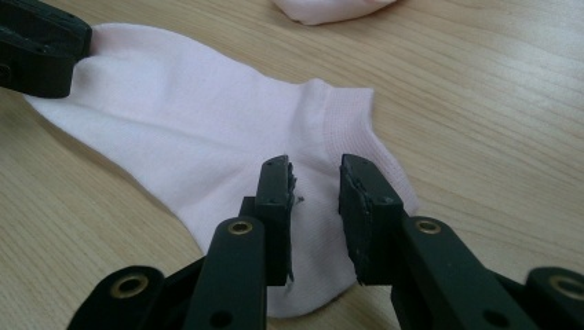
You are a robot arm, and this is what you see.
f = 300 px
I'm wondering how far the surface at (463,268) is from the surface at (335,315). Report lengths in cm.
Close to 4.4 cm.
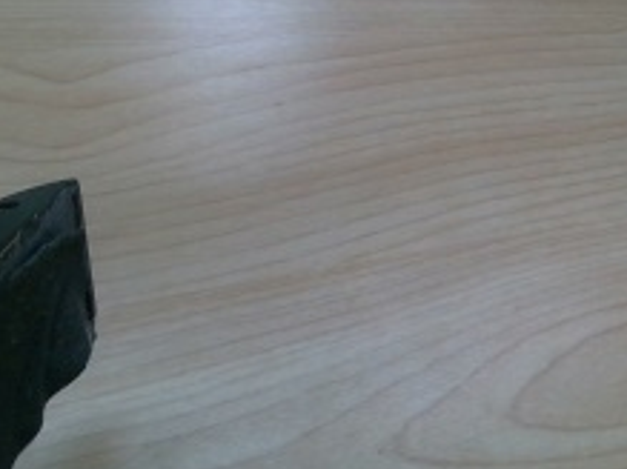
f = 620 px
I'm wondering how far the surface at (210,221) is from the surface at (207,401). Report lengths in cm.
Close to 4.5 cm.
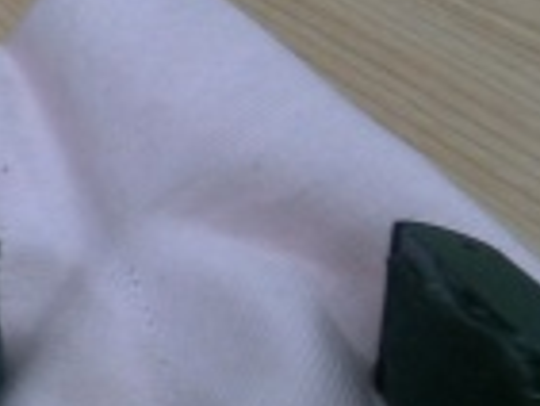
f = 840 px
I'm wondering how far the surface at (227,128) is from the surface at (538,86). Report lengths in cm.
Close to 6.6 cm.
